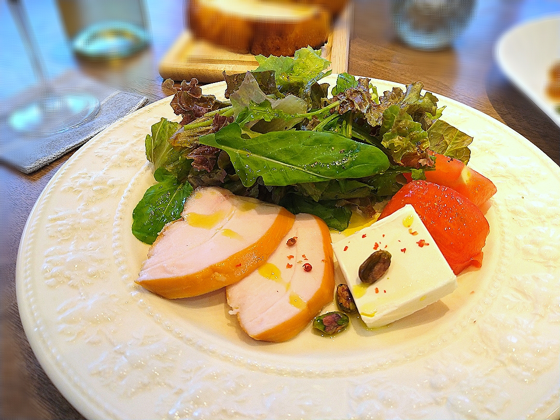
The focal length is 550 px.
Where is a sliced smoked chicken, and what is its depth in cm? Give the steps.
Pixel: (213, 244)
Opposite edges: (136, 282), (282, 208)
Span in pixels = sqrt((282 - 136)^2 + (282 - 208)^2) = 164 px
Real span: about 7.2 cm
Depth = focal length * real span / span in pixels = 550 * 7.2 / 164 = 24.1 cm
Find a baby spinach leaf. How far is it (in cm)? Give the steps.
Pixel: (296, 156)
Opposite edges: (198, 141), (387, 163)
Span in pixels = sqrt((387 - 198)^2 + (163 - 141)^2) = 190 px
Real span: about 8.3 cm
Depth = focal length * real span / span in pixels = 550 * 8.3 / 190 = 24.0 cm
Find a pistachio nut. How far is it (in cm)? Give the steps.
Pixel: (375, 266)
Opposite edges: (362, 281), (389, 252)
Span in pixels = sqrt((389 - 362)^2 + (281 - 252)^2) = 40 px
Real span: about 1.6 cm
Depth = focal length * real span / span in pixels = 550 * 1.6 / 40 = 22.0 cm
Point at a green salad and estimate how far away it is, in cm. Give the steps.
Pixel: (294, 142)
Opposite edges: (146, 156), (465, 134)
Span in pixels = sqrt((465 - 146)^2 + (156 - 134)^2) = 320 px
Real span: about 15.2 cm
Depth = focal length * real span / span in pixels = 550 * 15.2 / 320 = 26.1 cm
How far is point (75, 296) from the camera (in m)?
0.22
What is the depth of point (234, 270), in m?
0.23
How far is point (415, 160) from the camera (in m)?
0.25
